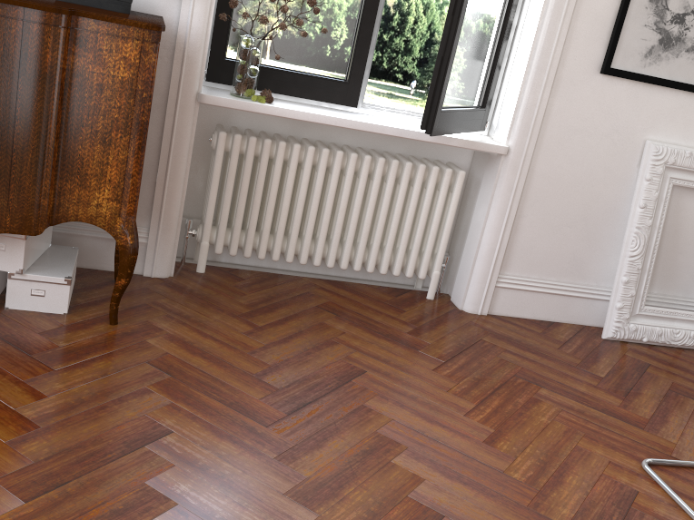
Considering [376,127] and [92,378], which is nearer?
[92,378]

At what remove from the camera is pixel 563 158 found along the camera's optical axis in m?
4.15

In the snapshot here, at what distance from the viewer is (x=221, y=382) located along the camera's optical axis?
9.79 ft

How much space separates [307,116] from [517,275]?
1.45 meters

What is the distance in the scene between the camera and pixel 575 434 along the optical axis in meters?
3.21

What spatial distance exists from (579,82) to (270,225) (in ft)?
5.55

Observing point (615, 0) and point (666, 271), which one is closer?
point (615, 0)

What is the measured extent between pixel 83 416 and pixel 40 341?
55 cm

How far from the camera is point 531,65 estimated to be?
3938mm

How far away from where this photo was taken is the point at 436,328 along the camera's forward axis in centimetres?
400

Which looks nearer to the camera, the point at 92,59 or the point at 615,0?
the point at 92,59

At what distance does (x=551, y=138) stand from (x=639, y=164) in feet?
1.75

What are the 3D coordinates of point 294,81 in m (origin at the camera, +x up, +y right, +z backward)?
(0.88, -0.26, -3.96)

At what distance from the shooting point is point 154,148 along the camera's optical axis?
3.66 meters

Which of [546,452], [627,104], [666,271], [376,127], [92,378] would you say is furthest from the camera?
[666,271]

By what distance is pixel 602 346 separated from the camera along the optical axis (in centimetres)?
426

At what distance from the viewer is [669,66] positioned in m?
4.10

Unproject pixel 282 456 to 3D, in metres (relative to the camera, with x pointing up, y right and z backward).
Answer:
(-0.64, -0.21, -2.60)

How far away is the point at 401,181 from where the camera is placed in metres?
4.13

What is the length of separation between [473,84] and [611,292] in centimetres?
136

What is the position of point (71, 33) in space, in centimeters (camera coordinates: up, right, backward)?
(80, -98, -282)

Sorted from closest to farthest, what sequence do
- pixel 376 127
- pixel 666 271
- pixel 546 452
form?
pixel 546 452 → pixel 376 127 → pixel 666 271

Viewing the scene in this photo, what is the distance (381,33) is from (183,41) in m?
3.84
